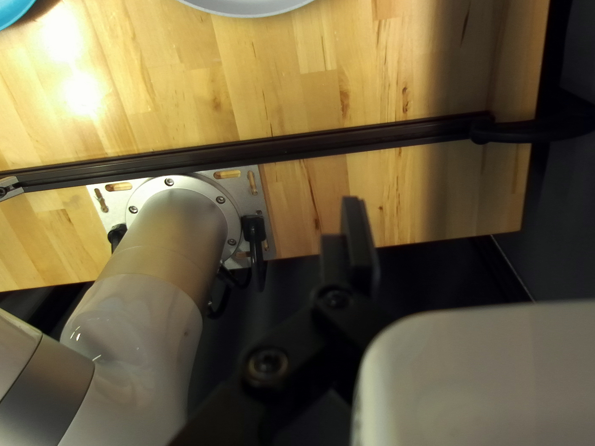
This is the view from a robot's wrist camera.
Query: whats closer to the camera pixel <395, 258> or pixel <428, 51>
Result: pixel <428, 51>
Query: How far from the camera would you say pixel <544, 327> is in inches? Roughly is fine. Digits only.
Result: 3
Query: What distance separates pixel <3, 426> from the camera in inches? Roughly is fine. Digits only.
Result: 9
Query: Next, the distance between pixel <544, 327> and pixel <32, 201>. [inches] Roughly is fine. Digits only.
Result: 21
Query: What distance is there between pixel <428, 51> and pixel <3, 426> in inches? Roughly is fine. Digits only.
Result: 16
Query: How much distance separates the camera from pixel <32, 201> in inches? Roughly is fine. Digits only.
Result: 19
